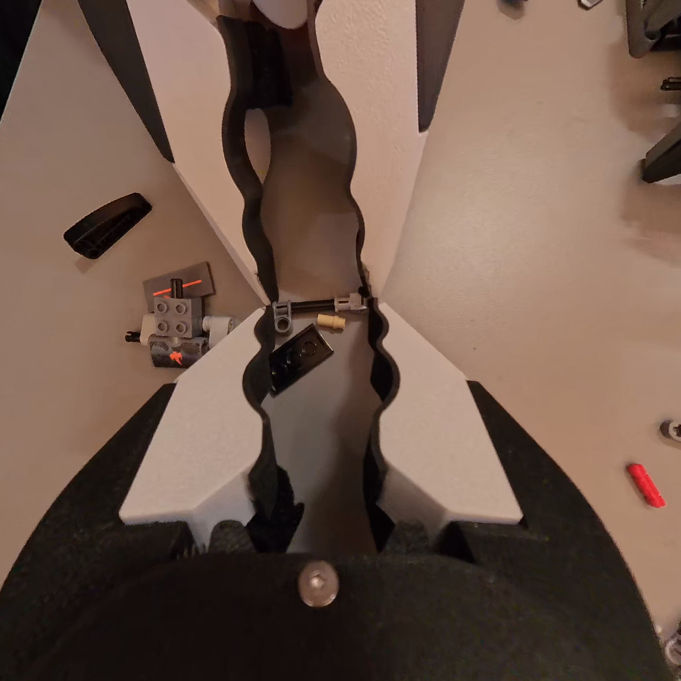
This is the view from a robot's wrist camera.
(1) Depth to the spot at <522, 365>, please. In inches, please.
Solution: 5.9
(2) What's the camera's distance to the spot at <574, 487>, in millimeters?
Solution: 69
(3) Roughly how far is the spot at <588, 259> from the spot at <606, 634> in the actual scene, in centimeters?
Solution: 14.7
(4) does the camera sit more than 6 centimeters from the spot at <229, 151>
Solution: Yep
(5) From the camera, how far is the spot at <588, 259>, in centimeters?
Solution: 15.5
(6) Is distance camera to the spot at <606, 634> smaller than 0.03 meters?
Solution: Nope
